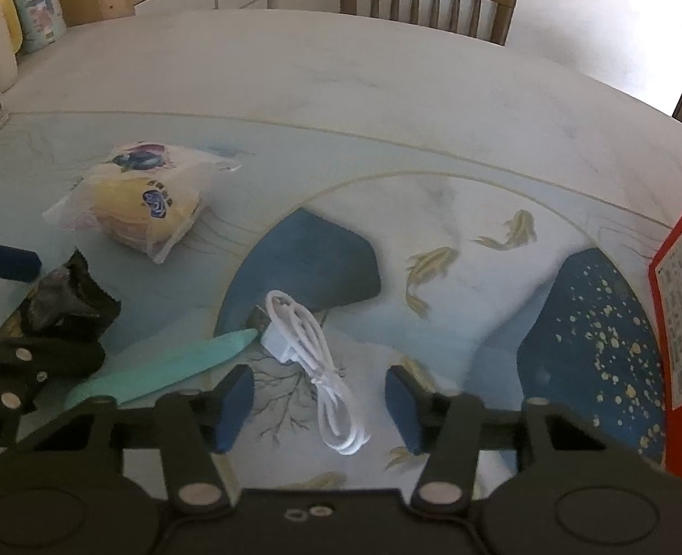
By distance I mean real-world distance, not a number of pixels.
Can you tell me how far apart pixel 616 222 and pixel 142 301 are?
1.032ft

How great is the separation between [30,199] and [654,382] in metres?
0.432

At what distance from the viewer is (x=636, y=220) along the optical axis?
25.5 cm

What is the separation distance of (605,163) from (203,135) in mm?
339

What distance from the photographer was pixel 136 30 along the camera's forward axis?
0.467 m

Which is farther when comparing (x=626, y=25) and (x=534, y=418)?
(x=626, y=25)

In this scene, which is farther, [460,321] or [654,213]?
[654,213]

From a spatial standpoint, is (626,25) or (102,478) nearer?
(102,478)

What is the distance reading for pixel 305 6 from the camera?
102.2 cm

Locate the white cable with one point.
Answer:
(317, 350)

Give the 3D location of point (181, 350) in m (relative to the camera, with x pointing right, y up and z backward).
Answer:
(-0.073, -0.034, -0.176)

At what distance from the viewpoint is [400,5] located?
0.914 m

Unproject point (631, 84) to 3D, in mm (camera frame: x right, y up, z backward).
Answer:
(882, 577, -893)

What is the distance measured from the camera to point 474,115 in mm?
319

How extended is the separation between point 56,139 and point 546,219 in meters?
0.404

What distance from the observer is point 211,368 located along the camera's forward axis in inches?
6.74

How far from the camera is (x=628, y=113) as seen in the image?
14.82 inches

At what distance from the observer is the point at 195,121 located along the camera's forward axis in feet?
0.971
